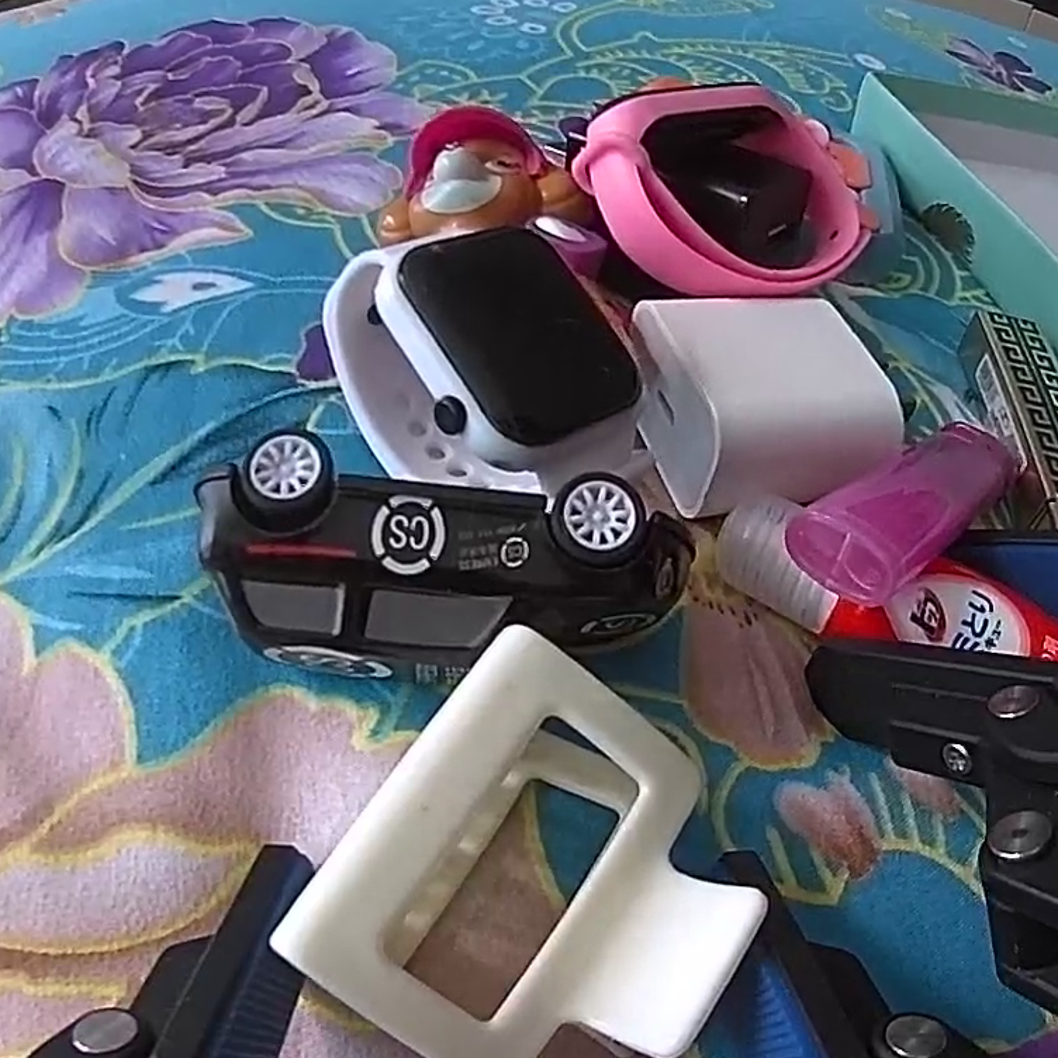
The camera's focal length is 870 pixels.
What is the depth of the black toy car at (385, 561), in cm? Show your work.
Physical size ~ 6.7 cm
Endpoints: (201, 536), (676, 602)
Apparent size = sqrt((676 - 201)**2 + (602 - 536)**2) = 480 px
Depth = focal length * physical size / apparent size = 870 * 6.7 / 480 = 12.1 cm
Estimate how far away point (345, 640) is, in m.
0.117
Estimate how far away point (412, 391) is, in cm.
15.1
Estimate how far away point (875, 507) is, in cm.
13.1
